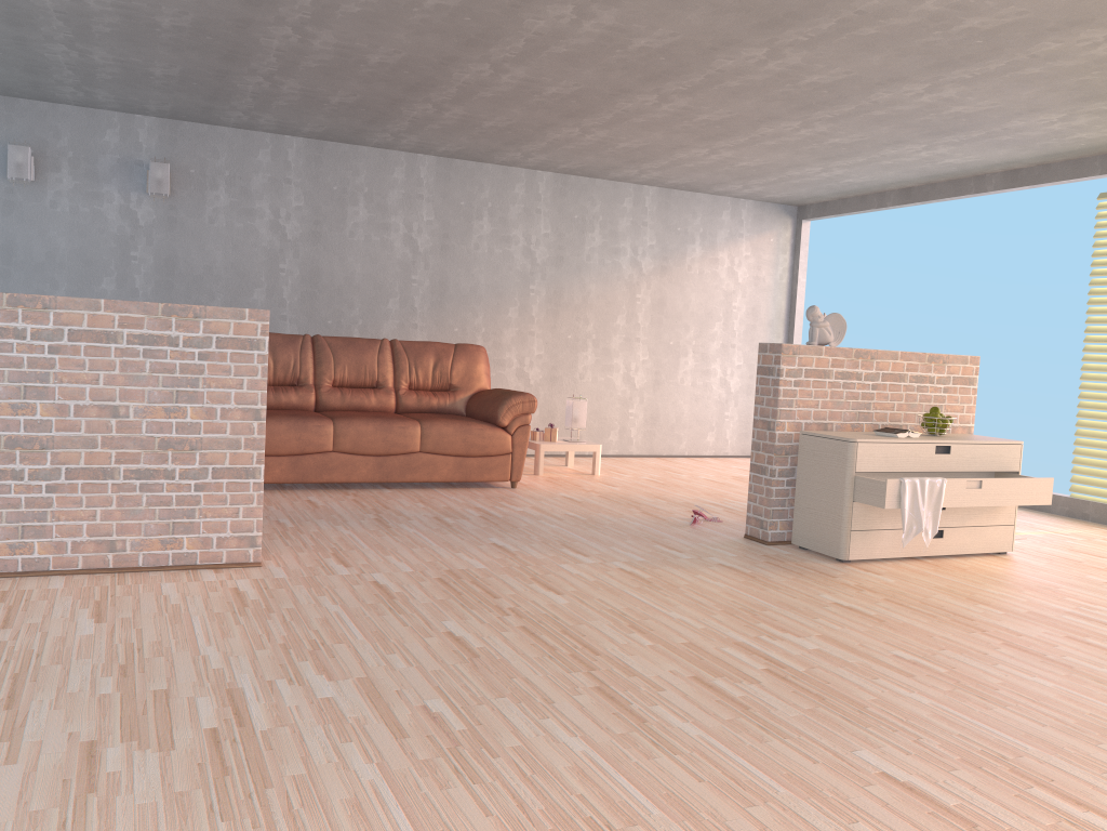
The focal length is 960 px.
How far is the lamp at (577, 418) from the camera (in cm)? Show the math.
Opposite edges: (573, 395), (571, 440)
Actual size ~ 34.9 cm
Size in pixels = sqrt((573 - 571)**2 + (440 - 395)**2) = 45 px
Depth = focal length * actual size / size in pixels = 960 * 34.9 / 45 = 744.5 cm
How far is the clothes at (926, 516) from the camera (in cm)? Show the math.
Opposite edges: (926, 477), (926, 547)
Actual size ~ 33.3 cm
Size in pixels = 547 - 477 = 70 px
Depth = focal length * actual size / size in pixels = 960 * 33.3 / 70 = 456.7 cm
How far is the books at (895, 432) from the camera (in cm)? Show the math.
Opposite edges: (875, 429), (920, 435)
Actual size ~ 23.8 cm
Size in pixels = sqrt((920 - 875)**2 + (435 - 429)**2) = 45 px
Depth = focal length * actual size / size in pixels = 960 * 23.8 / 45 = 507.7 cm
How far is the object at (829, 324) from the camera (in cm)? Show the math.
Opposite edges: (815, 305), (816, 345)
Actual size ~ 21.6 cm
Size in pixels = sqrt((816 - 815)**2 + (345 - 305)**2) = 40 px
Depth = focal length * actual size / size in pixels = 960 * 21.6 / 40 = 518.4 cm
